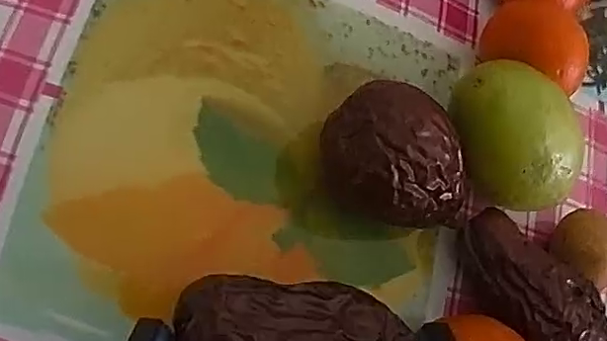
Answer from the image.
Q: If the dark brown fruit near (387, 149) and the green fruit near (513, 118) swapped places, would the dark brown fruit near (387, 149) end up farther right in the picture?
A: yes
Q: If a vertical crop line were drawn between the dark brown fruit near (387, 149) and the green fruit near (513, 118), which side, right or left, should you keep to retain the green fruit near (513, 118)?
A: right
